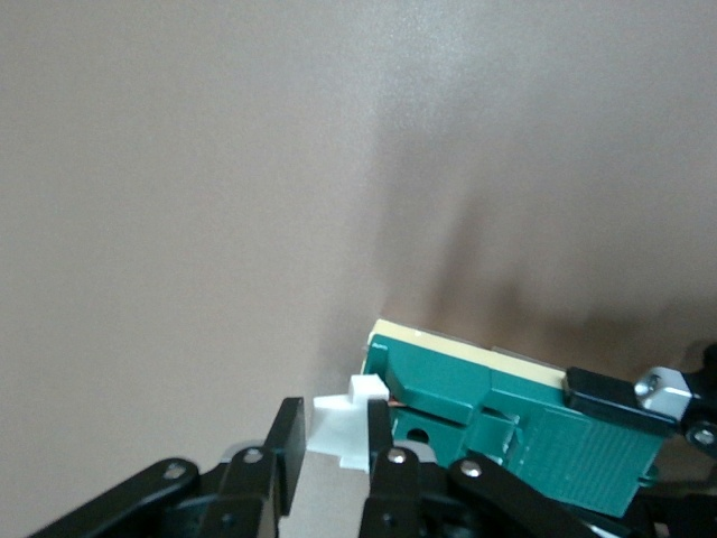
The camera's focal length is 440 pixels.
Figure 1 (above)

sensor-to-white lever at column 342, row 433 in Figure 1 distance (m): 0.160
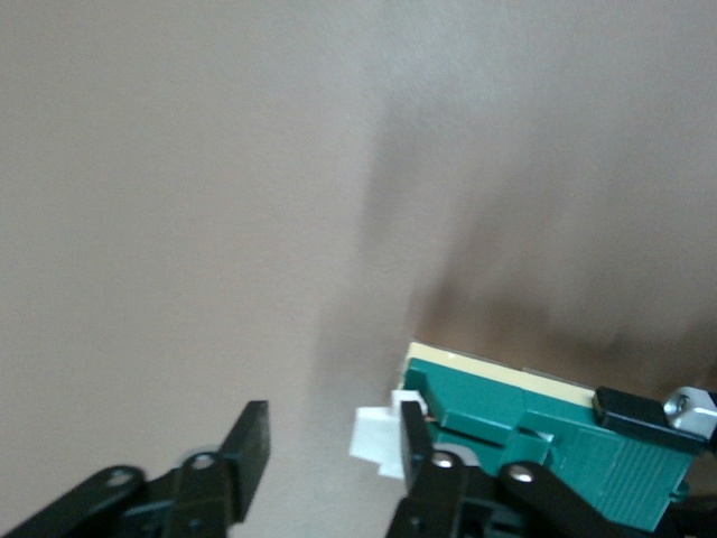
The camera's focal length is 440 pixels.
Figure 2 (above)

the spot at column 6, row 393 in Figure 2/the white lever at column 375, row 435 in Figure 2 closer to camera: white lever at column 375, row 435 in Figure 2
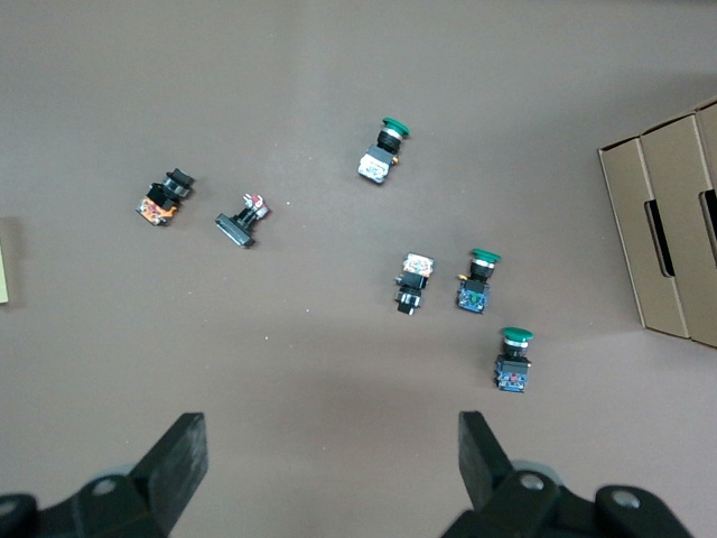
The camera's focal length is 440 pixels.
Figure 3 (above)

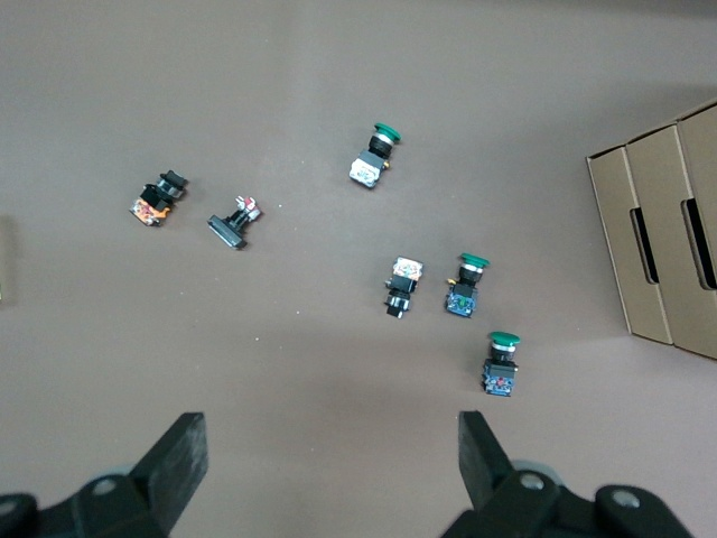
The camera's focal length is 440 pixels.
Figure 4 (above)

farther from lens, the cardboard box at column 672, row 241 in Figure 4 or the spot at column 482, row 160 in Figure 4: spot at column 482, row 160 in Figure 4
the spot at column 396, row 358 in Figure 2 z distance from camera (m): 0.215
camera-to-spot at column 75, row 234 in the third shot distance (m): 0.591
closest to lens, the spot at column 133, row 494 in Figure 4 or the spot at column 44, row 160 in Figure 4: spot at column 133, row 494 in Figure 4
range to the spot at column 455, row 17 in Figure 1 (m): 0.160
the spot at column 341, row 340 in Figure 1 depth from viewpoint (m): 0.209
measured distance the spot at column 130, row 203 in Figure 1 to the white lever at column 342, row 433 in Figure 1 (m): 0.152
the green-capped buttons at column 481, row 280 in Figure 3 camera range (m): 0.549
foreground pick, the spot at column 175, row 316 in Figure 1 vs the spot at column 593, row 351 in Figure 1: spot at column 593, row 351 in Figure 1
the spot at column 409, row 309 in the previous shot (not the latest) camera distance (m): 0.552
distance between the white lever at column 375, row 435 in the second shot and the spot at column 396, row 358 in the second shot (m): 0.052
